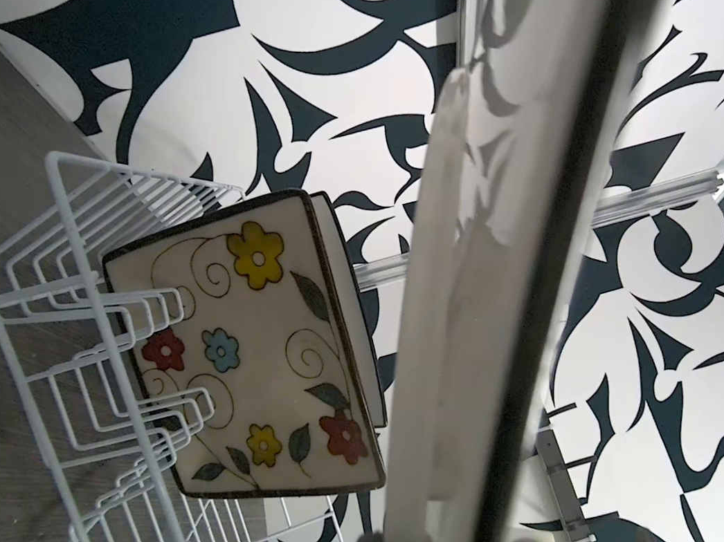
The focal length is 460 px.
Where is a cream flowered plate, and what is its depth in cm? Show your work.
Position in the image: (271, 343)
Edge pixels: (211, 214), (294, 494)
Span in the image = √((294 - 211)² + (494 - 214)²) = 292 px
True span ≈ 21.4 cm
Distance from the camera = focal length × true span / span in the image = 460 × 21.4 / 292 = 33.7 cm
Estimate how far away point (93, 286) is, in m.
0.22
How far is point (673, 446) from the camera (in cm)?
74.1
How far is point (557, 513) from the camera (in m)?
0.71
